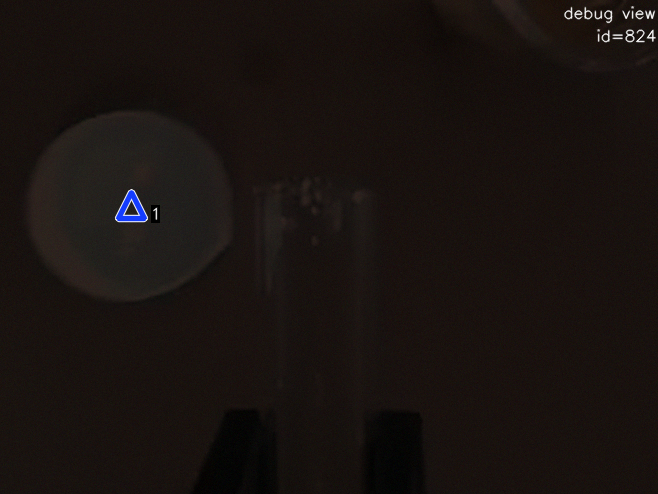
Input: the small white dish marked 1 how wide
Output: Around 2.7 inches
